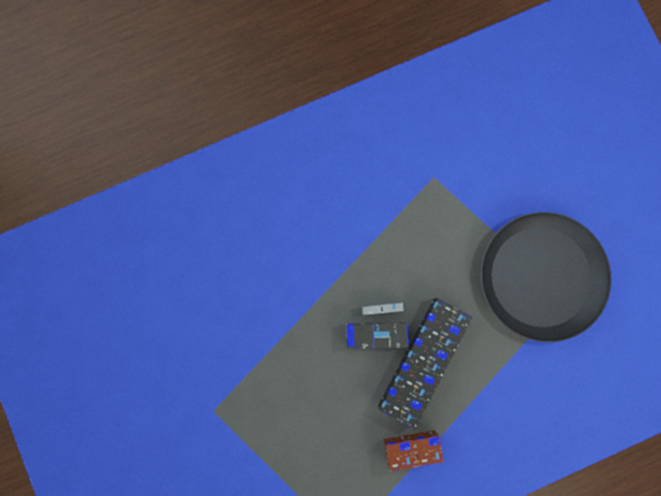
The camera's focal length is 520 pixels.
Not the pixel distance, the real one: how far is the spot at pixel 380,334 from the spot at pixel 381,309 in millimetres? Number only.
47
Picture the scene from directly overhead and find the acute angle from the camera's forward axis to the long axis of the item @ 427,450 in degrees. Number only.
82
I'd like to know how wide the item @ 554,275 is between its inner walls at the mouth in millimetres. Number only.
244
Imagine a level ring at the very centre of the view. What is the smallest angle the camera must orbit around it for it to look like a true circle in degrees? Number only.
5
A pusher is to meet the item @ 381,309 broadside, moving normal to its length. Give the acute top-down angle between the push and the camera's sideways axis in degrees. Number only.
86
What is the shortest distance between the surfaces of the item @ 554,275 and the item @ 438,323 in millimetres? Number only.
39
